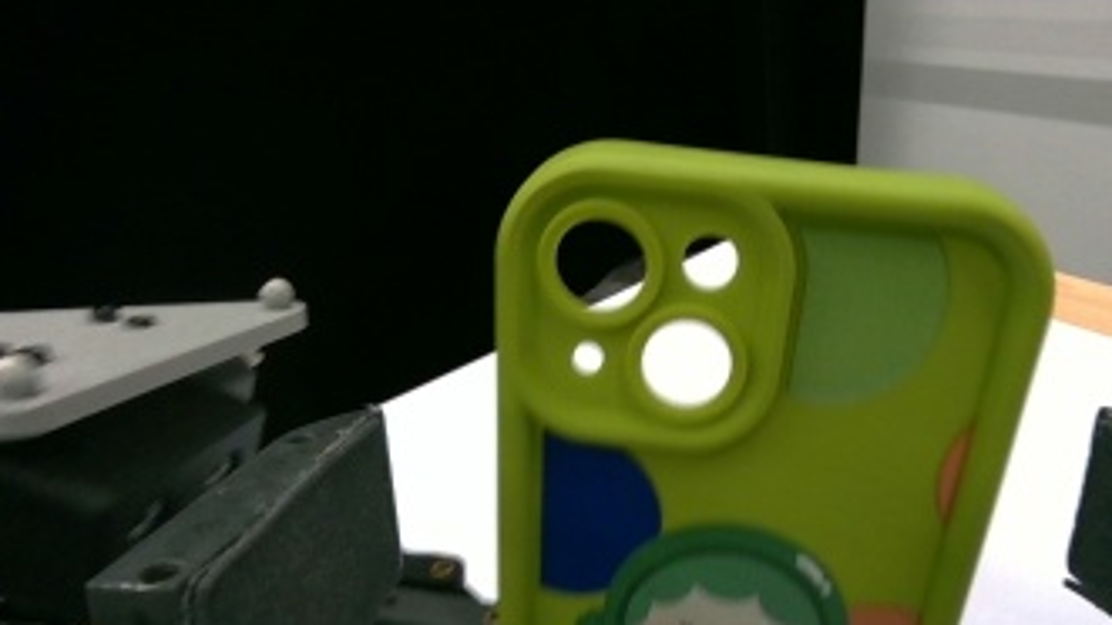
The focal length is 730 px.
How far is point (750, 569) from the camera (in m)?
0.120
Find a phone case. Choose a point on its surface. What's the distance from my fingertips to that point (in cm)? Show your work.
Where the fingertips would meet: pixel (724, 431), depth ≈ 11.2 cm
Phone case: pixel (760, 414), depth ≈ 10.8 cm
Ahead = object depth − fingertip depth = 10.8 − 11.2 = -0.4 cm
Right of the fingertips ≈ 0.5 cm
Down from the fingertips ≈ -0.3 cm
Straight-line distance = √(ahead² + right² + down²) = √((-0.4)² + 0.5² + (-0.3)²) = 0.7 cm
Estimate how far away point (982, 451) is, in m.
0.108
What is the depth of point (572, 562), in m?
0.122
